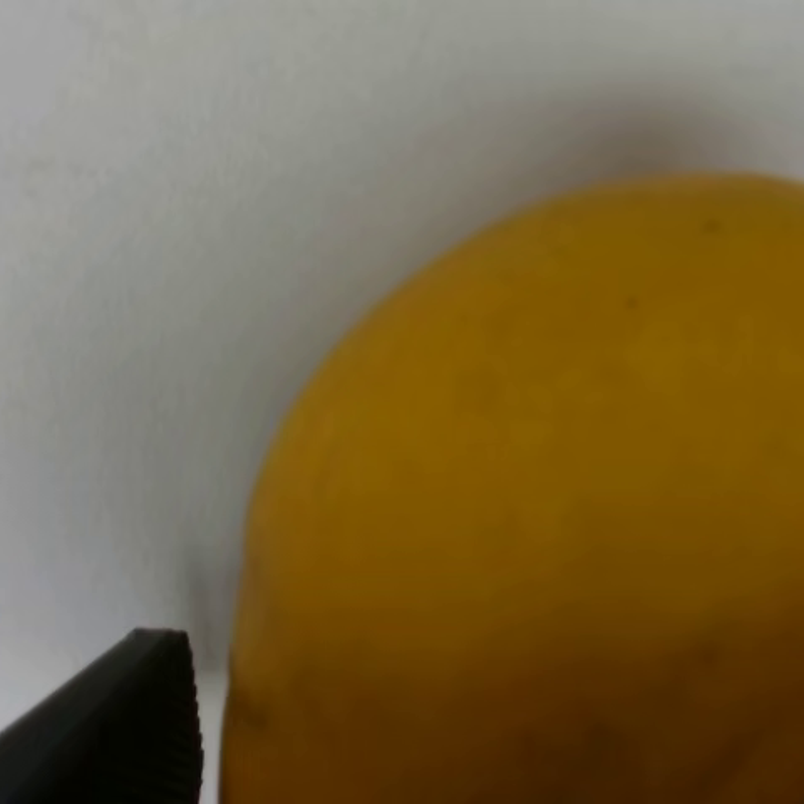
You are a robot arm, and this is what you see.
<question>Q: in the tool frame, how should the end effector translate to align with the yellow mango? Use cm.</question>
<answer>0.4 cm right, 3.7 cm up</answer>
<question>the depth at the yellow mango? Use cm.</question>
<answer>8.1 cm</answer>
